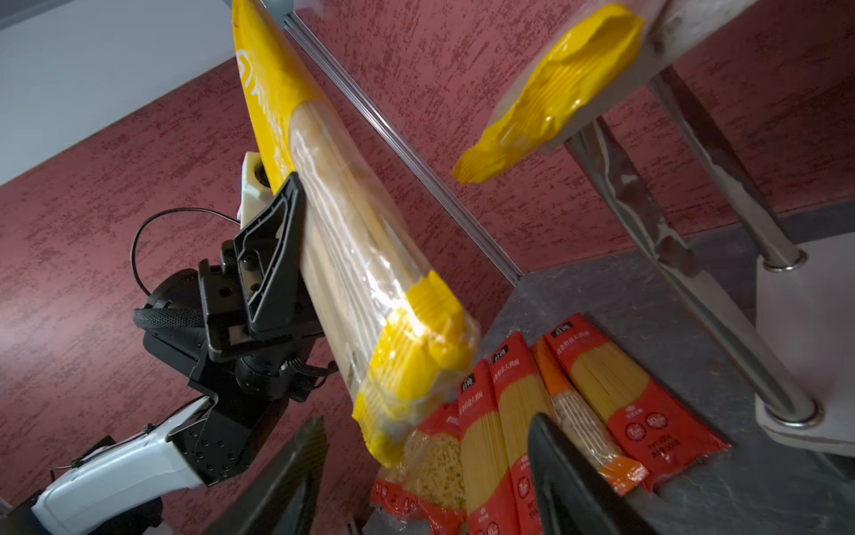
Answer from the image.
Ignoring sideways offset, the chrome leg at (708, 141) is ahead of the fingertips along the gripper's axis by 9.0 in.
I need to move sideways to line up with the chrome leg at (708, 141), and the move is 10.5 in to the right.
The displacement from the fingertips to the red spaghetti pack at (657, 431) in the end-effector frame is 10.0 in to the right, 8.3 in down and 5.7 in forward.
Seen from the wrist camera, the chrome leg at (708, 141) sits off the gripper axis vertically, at 2.1 in up.
